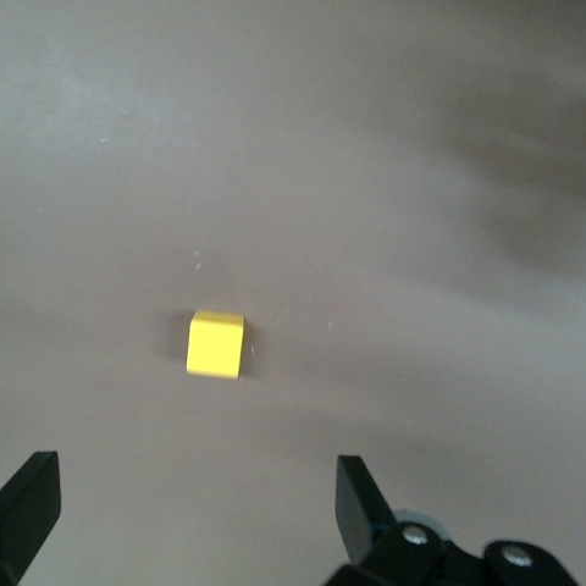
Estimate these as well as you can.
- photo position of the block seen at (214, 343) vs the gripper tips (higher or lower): higher
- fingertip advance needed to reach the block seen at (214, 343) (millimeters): 280
